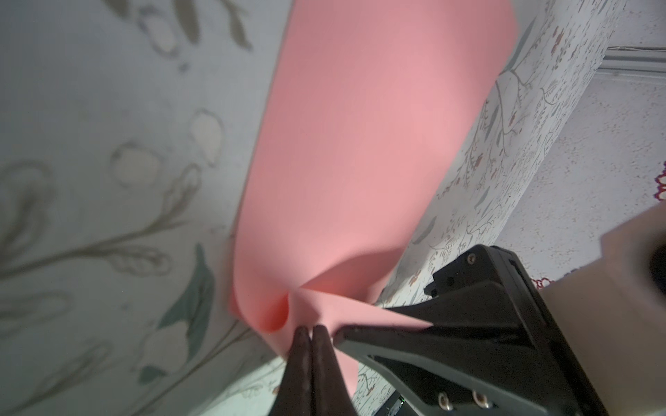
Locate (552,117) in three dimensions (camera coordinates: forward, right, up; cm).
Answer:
(33.6, 34.5, 12.0)

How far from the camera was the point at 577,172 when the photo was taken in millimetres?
542

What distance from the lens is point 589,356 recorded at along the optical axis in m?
0.104

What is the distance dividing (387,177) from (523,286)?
102 millimetres

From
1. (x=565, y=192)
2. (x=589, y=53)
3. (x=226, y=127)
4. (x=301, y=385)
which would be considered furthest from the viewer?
(x=565, y=192)

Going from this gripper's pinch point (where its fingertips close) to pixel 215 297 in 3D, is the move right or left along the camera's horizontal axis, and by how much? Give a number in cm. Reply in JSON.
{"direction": "left", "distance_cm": 2.4}

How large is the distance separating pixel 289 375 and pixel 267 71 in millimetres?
74

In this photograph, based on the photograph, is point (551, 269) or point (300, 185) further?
point (551, 269)

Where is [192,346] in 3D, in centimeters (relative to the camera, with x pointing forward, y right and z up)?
(6.0, -3.1, -3.4)

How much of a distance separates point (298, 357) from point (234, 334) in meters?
0.022

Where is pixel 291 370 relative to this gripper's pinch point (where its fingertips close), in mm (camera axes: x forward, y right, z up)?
(-25, -6, 5)

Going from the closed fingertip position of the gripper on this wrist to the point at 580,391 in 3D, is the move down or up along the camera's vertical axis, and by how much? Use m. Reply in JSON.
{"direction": "down", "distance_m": 0.020}

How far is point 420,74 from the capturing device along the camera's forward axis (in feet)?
0.237

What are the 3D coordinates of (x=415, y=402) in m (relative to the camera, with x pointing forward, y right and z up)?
(0.119, 0.053, -0.094)

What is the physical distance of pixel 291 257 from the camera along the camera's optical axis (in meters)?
0.071

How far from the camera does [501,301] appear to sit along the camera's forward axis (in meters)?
0.108

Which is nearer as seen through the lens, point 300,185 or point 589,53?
point 300,185

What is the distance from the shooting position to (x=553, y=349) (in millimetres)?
103

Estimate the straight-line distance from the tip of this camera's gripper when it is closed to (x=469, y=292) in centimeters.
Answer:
7.9

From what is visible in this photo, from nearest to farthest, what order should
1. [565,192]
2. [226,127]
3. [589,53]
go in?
1. [226,127]
2. [589,53]
3. [565,192]

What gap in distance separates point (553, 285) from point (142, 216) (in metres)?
0.178

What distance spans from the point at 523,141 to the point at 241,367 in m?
0.343

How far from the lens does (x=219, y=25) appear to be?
1.43 inches

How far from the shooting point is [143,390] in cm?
5.6

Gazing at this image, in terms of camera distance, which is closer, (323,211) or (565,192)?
(323,211)

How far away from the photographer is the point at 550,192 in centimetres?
56.7
